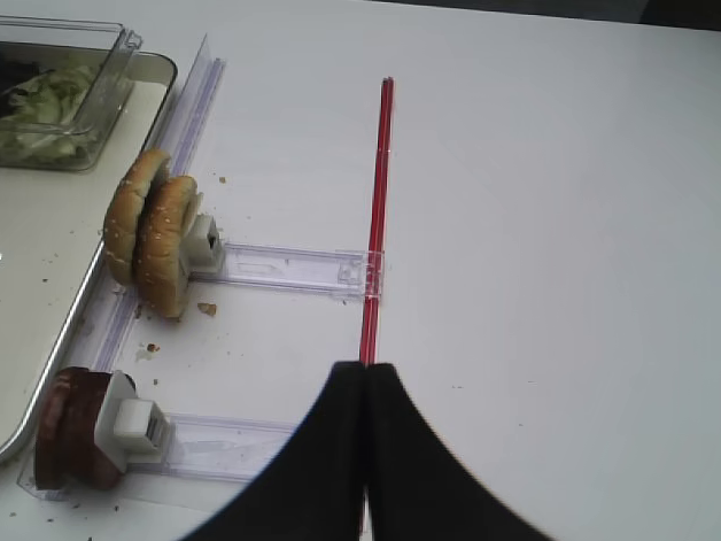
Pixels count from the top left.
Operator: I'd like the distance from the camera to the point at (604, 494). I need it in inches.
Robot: 12.9 inches.
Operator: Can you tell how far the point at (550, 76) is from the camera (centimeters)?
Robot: 55.1 centimeters.
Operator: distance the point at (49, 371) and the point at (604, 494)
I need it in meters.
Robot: 0.328 meters.
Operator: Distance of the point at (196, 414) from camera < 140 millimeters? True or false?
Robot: False.
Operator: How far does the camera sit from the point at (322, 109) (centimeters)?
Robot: 50.4 centimeters.
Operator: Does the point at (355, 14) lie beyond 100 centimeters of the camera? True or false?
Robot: False.
